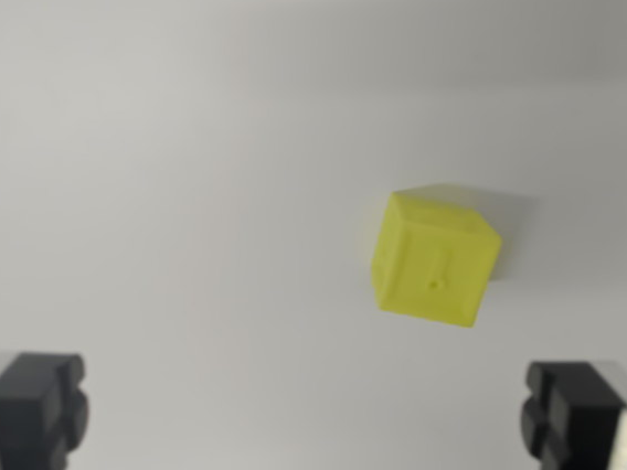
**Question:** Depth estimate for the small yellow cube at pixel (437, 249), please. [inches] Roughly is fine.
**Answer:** About 12 in

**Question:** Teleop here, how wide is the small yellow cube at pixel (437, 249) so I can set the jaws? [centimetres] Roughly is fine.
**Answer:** About 7 cm

